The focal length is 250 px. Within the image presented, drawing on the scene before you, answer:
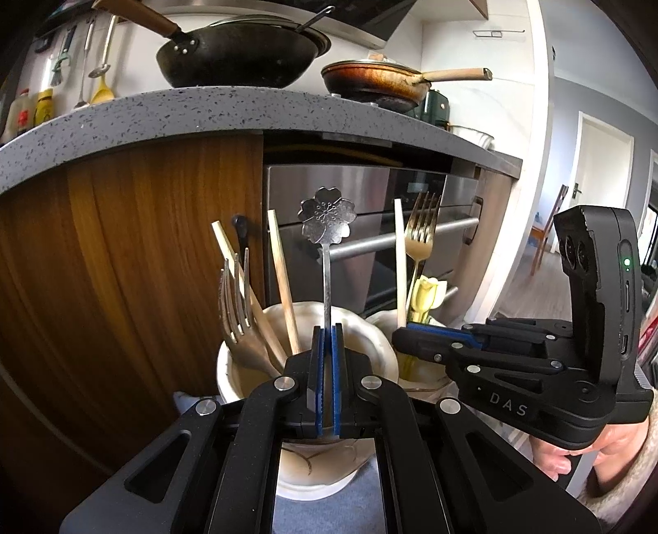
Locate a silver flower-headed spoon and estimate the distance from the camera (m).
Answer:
(327, 220), 0.115 m

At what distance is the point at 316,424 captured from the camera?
0.219 feet

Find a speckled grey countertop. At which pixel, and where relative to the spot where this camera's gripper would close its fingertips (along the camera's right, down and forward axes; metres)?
(165, 119), offset (-0.134, -0.159, 0.017)

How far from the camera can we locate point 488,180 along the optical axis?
622 millimetres

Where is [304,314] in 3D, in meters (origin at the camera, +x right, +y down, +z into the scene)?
(-0.014, 0.024, 0.143)

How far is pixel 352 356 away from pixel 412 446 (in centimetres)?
4.9

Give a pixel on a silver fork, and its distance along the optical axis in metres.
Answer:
(237, 304), 0.110 metres

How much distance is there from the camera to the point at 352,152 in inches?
17.04

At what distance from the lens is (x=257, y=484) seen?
4.0 centimetres

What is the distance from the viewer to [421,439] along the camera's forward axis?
0.174ft

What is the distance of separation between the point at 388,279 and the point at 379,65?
513 millimetres

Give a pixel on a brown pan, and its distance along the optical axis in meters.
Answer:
(378, 82), 0.485 meters

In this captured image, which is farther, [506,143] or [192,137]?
[506,143]

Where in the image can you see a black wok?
(239, 54)

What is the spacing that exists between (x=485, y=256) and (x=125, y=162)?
1.113m

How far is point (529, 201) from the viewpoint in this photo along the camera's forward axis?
2.490 feet

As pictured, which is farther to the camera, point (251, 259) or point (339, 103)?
point (251, 259)

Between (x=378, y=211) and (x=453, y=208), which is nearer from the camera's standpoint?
(x=378, y=211)

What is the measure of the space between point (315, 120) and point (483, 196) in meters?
0.643

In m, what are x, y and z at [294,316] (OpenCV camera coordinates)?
(-0.019, 0.024, 0.136)

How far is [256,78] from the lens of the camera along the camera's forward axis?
1.160ft

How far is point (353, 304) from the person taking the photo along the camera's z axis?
0.471 meters

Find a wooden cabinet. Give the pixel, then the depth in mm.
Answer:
[123, 247], 193 mm
